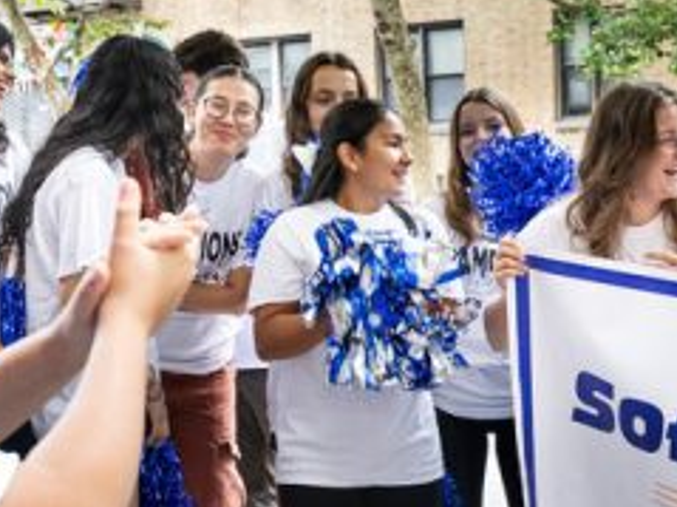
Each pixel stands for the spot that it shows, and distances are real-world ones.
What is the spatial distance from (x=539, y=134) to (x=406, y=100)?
17.9 m

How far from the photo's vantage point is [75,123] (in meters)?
4.57

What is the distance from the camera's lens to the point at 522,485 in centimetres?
420

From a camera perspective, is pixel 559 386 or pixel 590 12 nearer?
pixel 559 386

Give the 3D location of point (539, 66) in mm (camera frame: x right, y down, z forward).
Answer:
(3343, -3105, 25949)

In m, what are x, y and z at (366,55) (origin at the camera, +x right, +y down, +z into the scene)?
(0.53, -3.49, 28.01)

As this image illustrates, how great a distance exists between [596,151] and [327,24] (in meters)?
24.5

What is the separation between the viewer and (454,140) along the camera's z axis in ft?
17.3

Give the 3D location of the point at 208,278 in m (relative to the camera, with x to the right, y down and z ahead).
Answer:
(-0.42, 0.09, 5.31)

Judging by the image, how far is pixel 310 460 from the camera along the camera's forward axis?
4318mm

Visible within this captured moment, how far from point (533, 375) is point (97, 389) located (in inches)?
94.8

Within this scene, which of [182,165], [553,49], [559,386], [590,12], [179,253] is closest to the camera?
[179,253]

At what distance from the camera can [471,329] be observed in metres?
4.72

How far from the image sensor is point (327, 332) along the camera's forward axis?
4.31 meters

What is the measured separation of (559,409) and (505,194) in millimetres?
877

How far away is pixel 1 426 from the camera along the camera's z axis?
6.75 ft

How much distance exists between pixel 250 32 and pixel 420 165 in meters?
7.70

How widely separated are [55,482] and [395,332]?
269 cm

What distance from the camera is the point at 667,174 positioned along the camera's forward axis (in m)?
4.34

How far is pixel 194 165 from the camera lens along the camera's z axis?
5.30 meters

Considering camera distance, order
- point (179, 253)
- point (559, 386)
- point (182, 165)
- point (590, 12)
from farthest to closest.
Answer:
point (590, 12) → point (182, 165) → point (559, 386) → point (179, 253)

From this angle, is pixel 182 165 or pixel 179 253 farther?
pixel 182 165
